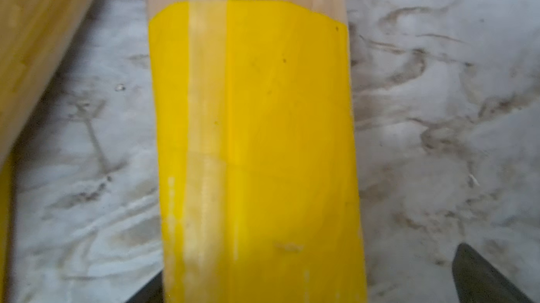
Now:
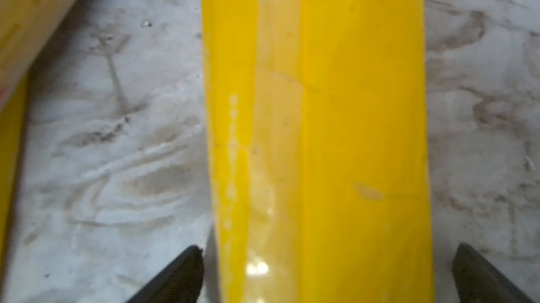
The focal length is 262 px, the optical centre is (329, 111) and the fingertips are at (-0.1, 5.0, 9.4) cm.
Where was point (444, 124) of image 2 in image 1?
[396, 152]
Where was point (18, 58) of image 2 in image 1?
[2, 141]
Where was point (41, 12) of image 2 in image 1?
[20, 96]
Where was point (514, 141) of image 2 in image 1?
[459, 162]
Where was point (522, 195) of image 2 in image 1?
[468, 209]
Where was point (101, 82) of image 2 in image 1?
[82, 146]
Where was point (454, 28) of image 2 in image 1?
[399, 66]
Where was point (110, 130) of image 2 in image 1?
[94, 189]
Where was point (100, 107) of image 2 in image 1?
[83, 169]
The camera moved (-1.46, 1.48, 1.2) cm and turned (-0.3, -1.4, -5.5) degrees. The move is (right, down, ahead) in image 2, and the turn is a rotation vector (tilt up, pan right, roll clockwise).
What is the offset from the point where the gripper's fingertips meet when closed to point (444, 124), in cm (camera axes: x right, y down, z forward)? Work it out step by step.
Match in image 1: (396, 152)
Lens distortion: small
Without the rotation = (396, 152) rotated by (0.3, 1.4, 5.5) degrees = (399, 157)
Shift in x = 399 − 444 = -45 px
Pixels from centre = 399 − 329 = 70 px
Depth = (focal length × move right − pixels from centre × move ahead) / shift = (262 × (-1.46) − 70 × 1.2) / (-45) = (-382.52 − 84) / (-45) = -466.52 / (-45) = 10.4 cm
Right of the camera = (x − centre x) × depth / focal length = (444 − 329) × 10.4 / 262 = 4.6 cm
Down from the camera = (y − centre y) × depth / focal length = (124 − 111) × 10.4 / 262 = 0.5 cm
Offset = (right, down, depth) − fingertips = (4.6, 0.5, 10.4) − (-0.1, 5.0, 9.4) = (4.7, -4.5, 1.0) cm
Between the fingers? no
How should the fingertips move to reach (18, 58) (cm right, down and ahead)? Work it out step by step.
Match in image 1: (2, 141)
Lens distortion: small, but non-square pixels can throw off triangulation
Depth ≈ 8.8 cm
Right of the camera = (x − centre x) × depth / focal length = (18 − 329) × 8.8 / 262 = -10.4 cm
Down from the camera = (y − centre y) × depth / focal length = (58 − 111) × 8.8 / 262 = -1.8 cm
Offset = (right, down, depth) − fingertips = (-10.4, -1.8, 8.8) − (-0.1, 5.0, 9.4) = (-10.3, -6.8, -0.6) cm
Between the fingers? no
